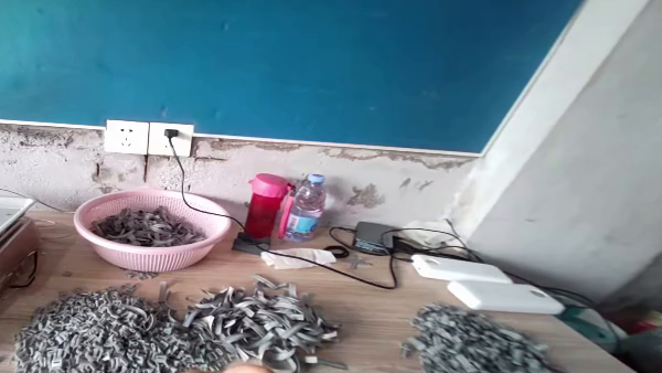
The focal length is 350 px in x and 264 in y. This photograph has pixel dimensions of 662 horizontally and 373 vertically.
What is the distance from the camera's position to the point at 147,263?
52.8cm

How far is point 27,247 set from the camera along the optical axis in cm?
44.3

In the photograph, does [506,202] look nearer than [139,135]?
No

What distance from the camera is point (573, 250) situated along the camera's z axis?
108.6 cm

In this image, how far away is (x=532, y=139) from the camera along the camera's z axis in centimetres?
85.7

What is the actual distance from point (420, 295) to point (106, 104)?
74.5 cm

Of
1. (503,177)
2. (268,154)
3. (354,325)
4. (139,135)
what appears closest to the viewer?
(354,325)

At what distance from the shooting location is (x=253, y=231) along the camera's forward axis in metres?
0.753

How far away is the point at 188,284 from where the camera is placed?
534mm

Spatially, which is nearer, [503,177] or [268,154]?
[268,154]

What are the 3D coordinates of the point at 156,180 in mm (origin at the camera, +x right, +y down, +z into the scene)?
(-365, -21, 693)

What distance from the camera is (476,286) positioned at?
0.754m

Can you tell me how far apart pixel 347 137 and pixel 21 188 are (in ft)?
2.384

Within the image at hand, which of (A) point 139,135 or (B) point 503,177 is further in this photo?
(B) point 503,177

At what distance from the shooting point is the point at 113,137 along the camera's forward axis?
61.0 centimetres

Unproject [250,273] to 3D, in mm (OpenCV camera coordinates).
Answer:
(-138, 209, 624)

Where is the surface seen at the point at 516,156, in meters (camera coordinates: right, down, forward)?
(0.327, -0.075, 0.878)

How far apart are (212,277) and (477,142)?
67.2 cm

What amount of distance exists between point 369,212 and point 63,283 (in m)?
0.707

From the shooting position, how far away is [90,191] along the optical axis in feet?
2.132

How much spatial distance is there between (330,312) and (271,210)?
0.905ft

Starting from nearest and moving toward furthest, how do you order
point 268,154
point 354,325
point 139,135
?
point 354,325, point 139,135, point 268,154

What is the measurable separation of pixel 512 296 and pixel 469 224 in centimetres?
23.4
